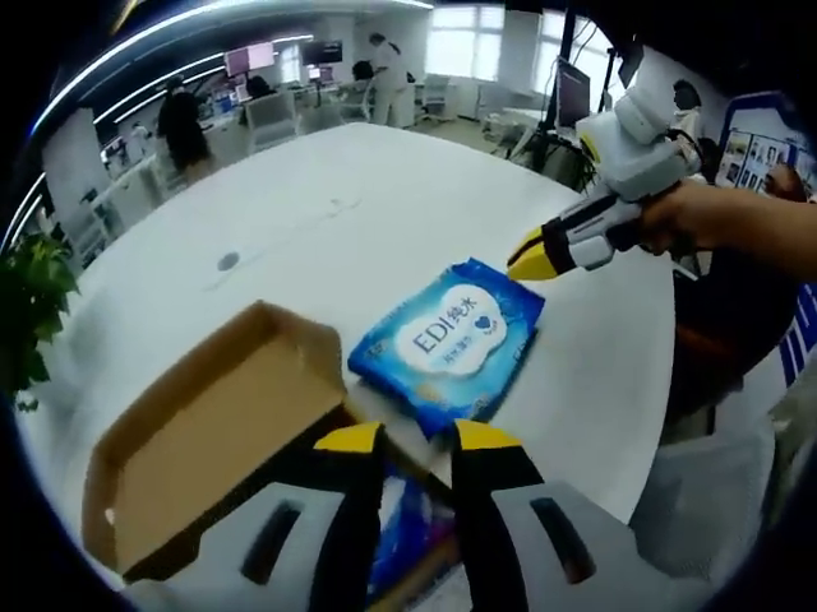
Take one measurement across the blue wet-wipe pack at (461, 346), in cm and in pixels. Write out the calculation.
Actual size ≈ 11.7 cm
Opposite edges: (408, 300), (507, 387)
Size in the image = sqrt((507 - 408)^2 + (387 - 300)^2) = 132 px
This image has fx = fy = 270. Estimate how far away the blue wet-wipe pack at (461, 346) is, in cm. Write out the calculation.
Distance from the camera = focal length * actual size / size in the image = 270 * 11.7 / 132 = 23.9 cm
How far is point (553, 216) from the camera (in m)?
0.457
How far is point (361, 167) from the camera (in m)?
0.551
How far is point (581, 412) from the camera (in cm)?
21.9
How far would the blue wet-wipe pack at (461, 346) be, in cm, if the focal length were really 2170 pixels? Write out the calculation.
Distance from the camera = focal length * actual size / size in the image = 2170 * 11.7 / 132 = 192.3 cm
